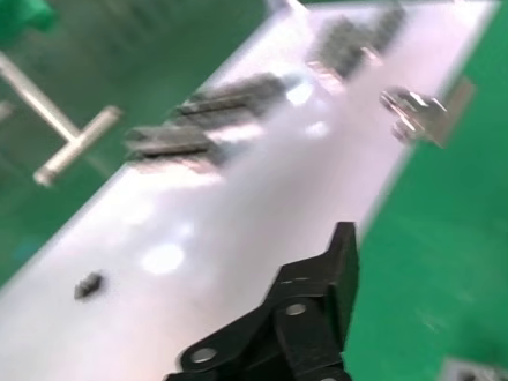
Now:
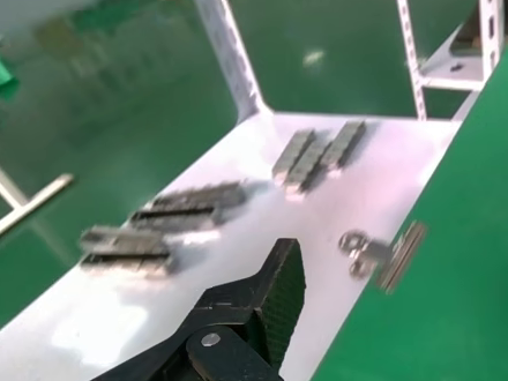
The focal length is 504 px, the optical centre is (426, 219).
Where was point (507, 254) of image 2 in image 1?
out of view
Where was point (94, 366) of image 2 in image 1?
[157, 259]
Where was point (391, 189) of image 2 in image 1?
[434, 69]
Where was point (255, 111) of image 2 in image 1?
[285, 4]
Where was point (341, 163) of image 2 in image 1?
[378, 47]
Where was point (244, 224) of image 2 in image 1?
[283, 113]
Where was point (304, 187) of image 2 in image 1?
[342, 74]
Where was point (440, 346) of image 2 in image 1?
[498, 192]
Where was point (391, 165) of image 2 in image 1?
[433, 45]
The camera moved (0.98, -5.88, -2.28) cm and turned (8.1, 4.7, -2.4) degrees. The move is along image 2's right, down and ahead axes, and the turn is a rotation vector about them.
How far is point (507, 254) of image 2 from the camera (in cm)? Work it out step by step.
Match in image 1: out of view, so can't triangulate
Estimated depth: about 41.2 cm
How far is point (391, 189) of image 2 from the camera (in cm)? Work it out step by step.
Match in image 1: (434, 69)
Lens distortion: small
Corrected for the turn = (434, 69) rotated by (-8.1, -4.7, 2.4) degrees = (398, 143)
Shift in y = 143 - 189 = -46 px
Pixels from centre = 143 - 219 = -76 px
Depth = (focal length * move down - pixels from centre * move ahead) / shift = (504 * (-5.88) - (-76) * (-2.28)) / (-46) = (-2963.52 - 173.28) / (-46) = -3136.8 / (-46) = 68.2 cm
